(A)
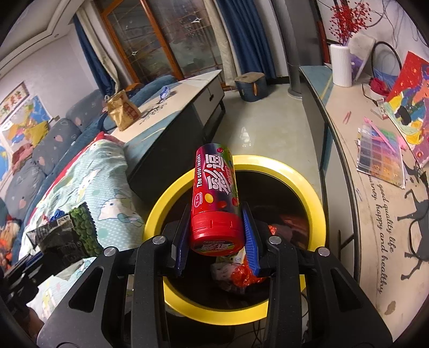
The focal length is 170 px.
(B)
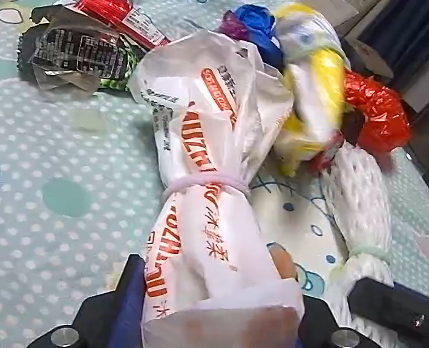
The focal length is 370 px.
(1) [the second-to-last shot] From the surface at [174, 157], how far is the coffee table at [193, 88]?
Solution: about 58 centimeters
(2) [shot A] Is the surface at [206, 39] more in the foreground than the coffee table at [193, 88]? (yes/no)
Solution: no
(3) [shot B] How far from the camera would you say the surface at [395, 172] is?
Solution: about 29 centimeters
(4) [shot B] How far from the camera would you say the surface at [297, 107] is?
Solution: about 18 centimeters
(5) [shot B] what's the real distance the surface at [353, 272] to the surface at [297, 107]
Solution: about 9 centimeters
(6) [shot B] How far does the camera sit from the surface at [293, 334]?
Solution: about 9 centimeters
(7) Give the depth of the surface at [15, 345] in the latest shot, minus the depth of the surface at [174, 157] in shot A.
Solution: -73 centimeters
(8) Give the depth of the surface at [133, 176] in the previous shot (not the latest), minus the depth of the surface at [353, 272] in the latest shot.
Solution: 41 centimeters
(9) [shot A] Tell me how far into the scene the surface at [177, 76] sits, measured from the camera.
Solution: about 211 centimeters
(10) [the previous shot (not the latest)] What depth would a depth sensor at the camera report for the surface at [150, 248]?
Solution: about 7 centimeters
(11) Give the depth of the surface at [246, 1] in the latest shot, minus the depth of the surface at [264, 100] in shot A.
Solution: -113 centimeters
